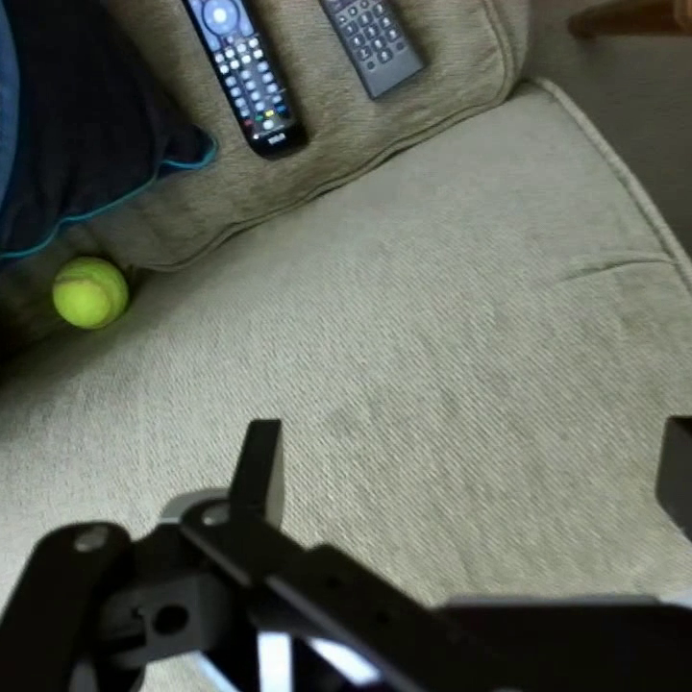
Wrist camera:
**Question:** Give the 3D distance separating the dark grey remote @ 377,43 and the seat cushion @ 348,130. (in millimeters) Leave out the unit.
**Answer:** 74

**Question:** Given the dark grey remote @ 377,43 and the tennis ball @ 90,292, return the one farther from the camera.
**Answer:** tennis ball

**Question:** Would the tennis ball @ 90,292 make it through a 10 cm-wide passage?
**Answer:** yes

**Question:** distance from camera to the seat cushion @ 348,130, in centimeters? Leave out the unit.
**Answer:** 58.3

